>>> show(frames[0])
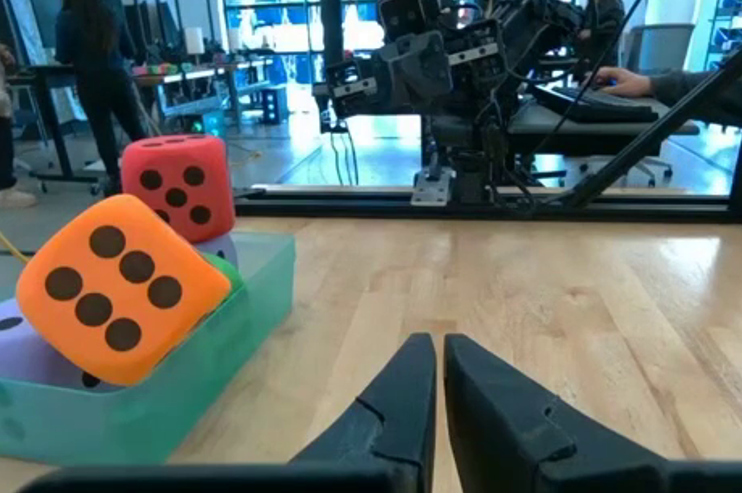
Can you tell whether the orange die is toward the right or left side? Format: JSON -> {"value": "left"}
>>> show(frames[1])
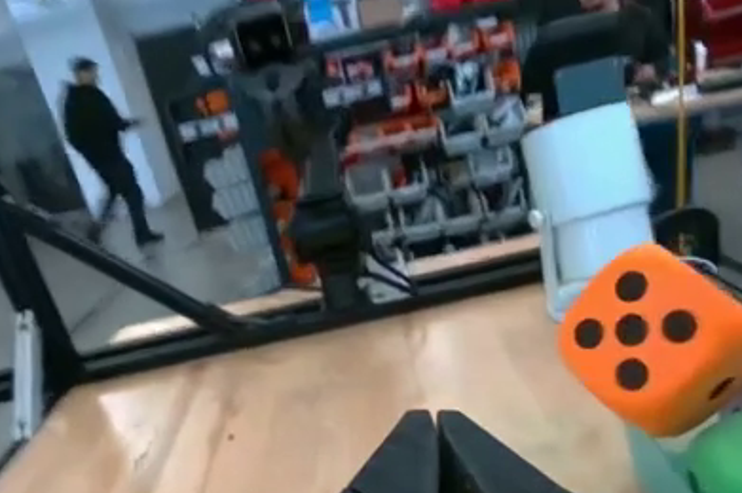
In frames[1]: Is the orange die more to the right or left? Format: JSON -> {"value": "right"}
